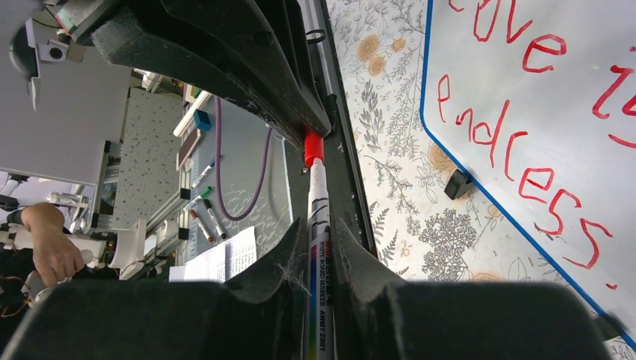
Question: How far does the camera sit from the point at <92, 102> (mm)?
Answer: 2133 mm.

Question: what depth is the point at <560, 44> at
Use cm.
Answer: 17 cm.

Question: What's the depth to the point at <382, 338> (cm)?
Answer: 4 cm.

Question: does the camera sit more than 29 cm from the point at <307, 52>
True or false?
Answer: False.

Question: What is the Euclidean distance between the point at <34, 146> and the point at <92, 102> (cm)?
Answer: 46 cm.

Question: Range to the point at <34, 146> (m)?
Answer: 1.84 m.

